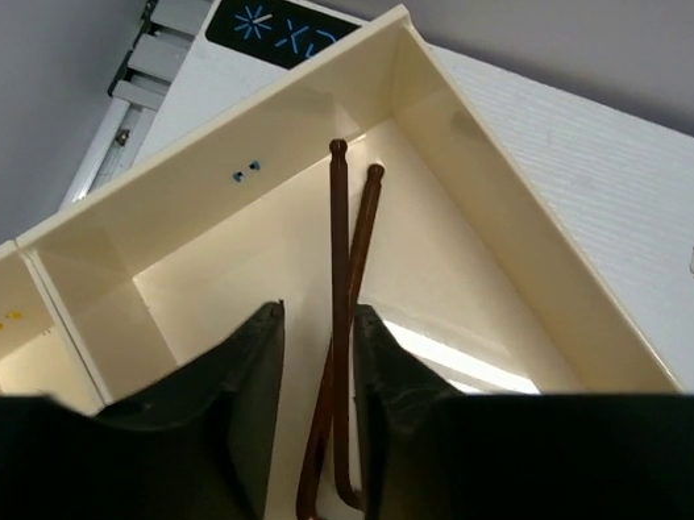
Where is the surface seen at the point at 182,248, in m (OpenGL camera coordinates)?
(-0.075, 0.005, -0.234)

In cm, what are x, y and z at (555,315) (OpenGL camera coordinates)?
(8.1, -2.2, -20.4)

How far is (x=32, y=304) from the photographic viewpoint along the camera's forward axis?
0.200 m

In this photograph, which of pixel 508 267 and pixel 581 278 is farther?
pixel 508 267

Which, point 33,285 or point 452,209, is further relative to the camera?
point 452,209

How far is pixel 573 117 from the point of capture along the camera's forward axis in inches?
9.57

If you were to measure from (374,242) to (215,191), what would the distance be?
7.2 centimetres

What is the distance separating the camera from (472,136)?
177 mm

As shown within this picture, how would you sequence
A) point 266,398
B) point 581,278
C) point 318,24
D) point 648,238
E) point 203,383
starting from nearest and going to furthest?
point 203,383, point 266,398, point 581,278, point 648,238, point 318,24

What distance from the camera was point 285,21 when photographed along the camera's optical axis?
0.256 m

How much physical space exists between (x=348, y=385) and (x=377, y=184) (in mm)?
89

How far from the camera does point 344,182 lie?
0.236 m

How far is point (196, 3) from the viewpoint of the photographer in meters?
0.284

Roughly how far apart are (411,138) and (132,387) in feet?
0.506

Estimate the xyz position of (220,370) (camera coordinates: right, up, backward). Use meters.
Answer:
(-0.023, -0.020, -0.093)

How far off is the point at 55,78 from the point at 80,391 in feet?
0.519

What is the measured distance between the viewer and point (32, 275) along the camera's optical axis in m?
0.164

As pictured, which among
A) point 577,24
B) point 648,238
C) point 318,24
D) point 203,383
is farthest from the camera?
point 318,24

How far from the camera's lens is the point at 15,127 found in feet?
0.807

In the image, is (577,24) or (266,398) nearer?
(266,398)

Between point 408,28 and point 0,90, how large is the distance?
0.189 meters

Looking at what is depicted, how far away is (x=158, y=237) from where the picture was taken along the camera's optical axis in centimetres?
21.3

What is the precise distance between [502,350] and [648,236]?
0.280 feet
